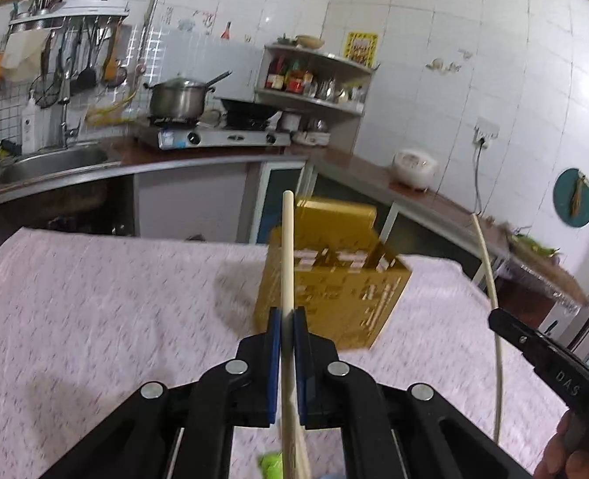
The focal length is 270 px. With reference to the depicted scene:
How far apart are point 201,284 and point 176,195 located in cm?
74.1

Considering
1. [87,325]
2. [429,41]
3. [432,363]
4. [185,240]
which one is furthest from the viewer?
[429,41]

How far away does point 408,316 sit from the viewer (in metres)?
0.417

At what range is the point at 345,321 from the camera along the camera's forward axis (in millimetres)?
295

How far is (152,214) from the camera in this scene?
36.45 inches

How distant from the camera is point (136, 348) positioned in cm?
24.4

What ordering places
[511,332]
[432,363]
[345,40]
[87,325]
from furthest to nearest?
[345,40], [432,363], [87,325], [511,332]

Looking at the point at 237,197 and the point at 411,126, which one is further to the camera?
the point at 411,126

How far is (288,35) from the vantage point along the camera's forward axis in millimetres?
1511

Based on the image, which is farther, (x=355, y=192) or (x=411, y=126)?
(x=411, y=126)

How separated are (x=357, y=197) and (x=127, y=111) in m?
1.233

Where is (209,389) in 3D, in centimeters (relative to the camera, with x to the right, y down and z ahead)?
(-2.4, 4.2, 6.5)

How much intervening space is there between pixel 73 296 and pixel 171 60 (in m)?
1.329

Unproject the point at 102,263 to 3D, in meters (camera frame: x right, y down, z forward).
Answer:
(-0.293, 0.034, 0.338)

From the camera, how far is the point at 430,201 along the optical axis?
1.220 meters

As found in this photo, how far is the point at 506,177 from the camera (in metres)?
1.197

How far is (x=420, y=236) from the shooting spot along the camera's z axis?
1130 mm

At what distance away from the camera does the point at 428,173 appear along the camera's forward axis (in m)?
1.251

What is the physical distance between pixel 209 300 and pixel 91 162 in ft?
2.490

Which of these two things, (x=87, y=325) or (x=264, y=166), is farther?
(x=264, y=166)

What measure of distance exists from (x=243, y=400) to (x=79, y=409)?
9.31 inches

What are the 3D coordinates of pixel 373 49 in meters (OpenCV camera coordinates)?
(0.555, -1.321, 1.495)
